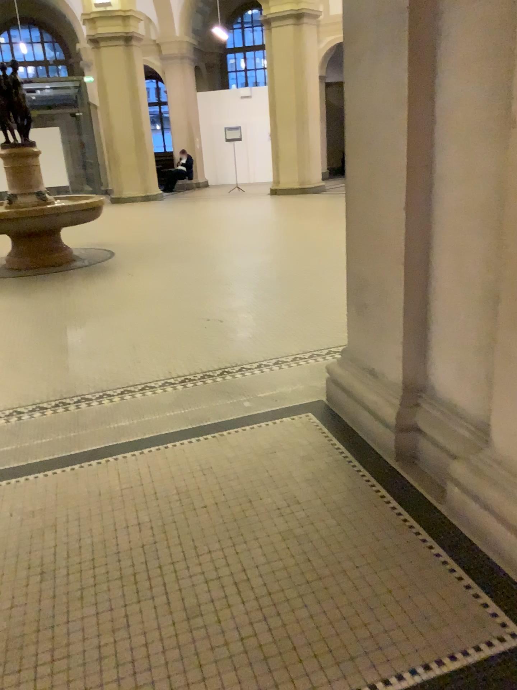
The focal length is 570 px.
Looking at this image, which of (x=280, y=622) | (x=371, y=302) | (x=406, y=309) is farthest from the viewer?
(x=371, y=302)

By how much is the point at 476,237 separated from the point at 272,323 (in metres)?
2.56

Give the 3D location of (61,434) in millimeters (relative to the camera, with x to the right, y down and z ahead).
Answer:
(-1013, 500, 2955)

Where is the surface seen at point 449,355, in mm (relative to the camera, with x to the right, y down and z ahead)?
(769, 73, 2279)

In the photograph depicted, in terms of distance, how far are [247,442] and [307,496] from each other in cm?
54

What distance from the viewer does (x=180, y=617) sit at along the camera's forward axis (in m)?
1.74

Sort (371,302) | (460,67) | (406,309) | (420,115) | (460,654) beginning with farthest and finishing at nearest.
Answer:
(371,302)
(406,309)
(420,115)
(460,67)
(460,654)

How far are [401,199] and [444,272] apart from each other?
334 millimetres

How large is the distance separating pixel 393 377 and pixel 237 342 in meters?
1.74

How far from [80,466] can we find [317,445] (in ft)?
3.64

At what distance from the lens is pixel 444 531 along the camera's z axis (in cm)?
202

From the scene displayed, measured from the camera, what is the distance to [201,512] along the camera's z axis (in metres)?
2.24

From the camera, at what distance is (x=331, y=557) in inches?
76.5

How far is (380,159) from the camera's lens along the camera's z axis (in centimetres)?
235

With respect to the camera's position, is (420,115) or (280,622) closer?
(280,622)

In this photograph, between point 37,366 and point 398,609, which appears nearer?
point 398,609

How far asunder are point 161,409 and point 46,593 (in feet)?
4.51

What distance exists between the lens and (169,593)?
184cm

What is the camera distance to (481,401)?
209 centimetres

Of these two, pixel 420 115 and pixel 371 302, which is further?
pixel 371 302

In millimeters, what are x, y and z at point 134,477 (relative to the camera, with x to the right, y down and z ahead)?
(-542, 616, 2518)

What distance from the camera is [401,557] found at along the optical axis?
192 centimetres

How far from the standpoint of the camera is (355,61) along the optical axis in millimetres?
2416
